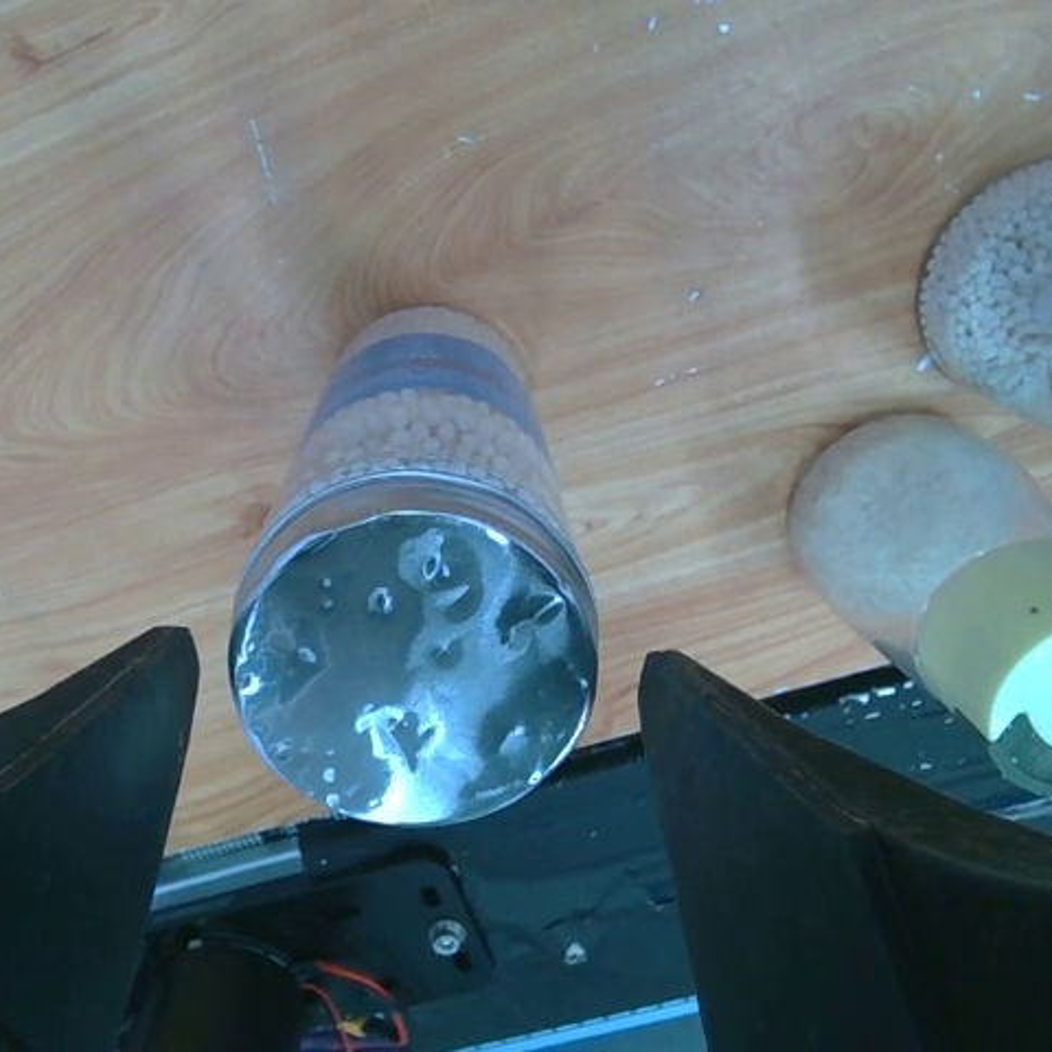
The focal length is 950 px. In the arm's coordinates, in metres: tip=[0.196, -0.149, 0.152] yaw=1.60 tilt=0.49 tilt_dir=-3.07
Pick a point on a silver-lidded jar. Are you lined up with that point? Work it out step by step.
Silver-lidded jar: at (410, 656)
Where the gripper would land: (413, 653)
Error right in the image: about -0.001 m
Error up in the image: about 0.005 m
Image right, in the arm's axes = (cos(yaw), sin(yaw)) = (cos(1.60), sin(1.60)) = (-0.029, 1.000)
Image up, in the arm's axes = (-sin(yaw), cos(yaw)) = (-1.000, -0.029)
Move = error right * image right + error up * image up = -0.001 * (-0.029, 1.000) + 0.005 * (-1.000, -0.029) = (-0.005, -0.001) m
Target = tip + move = (0.196, -0.149) + (-0.005, -0.001) = (0.191, -0.150) m
Distance to move = sqrt((-0.005)^2 + (-0.001)^2) = 0.005 m
Lined up (within 0.02 m)? 0.005 < 0.02, so yes
